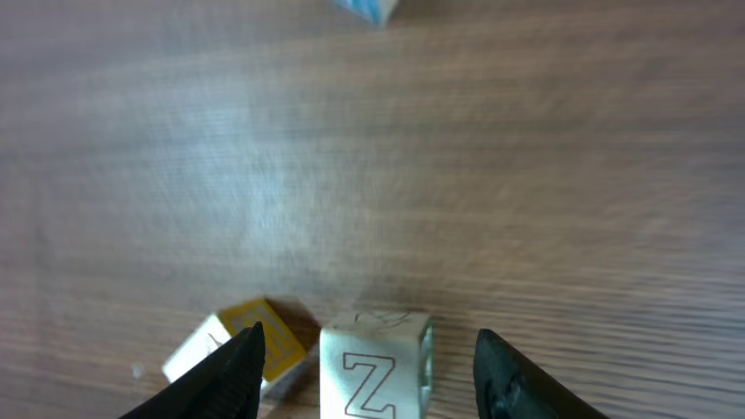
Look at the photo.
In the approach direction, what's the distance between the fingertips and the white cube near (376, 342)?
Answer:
Estimated 1.1 cm.
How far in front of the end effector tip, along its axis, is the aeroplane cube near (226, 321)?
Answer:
Something like 2.6 cm.
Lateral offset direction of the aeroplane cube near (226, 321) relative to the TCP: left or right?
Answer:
It's left for the aeroplane cube near (226, 321).
